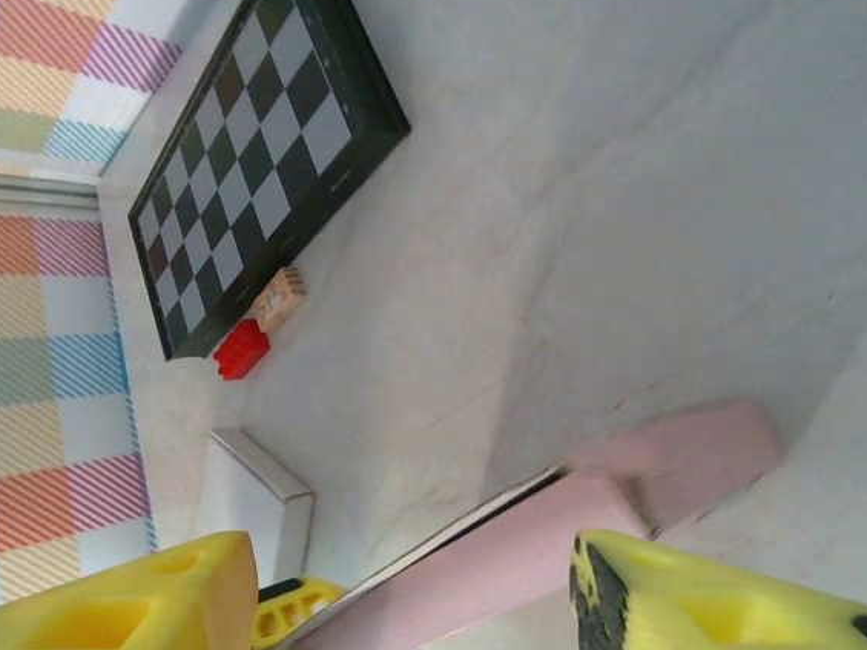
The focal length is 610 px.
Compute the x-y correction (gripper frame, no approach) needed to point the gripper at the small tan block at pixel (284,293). Left: 10.0cm / down: 11.7cm.
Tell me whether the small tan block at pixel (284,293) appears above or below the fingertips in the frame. Above.
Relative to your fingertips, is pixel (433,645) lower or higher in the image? Lower.
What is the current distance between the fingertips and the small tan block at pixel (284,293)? Approximately 42.4cm.
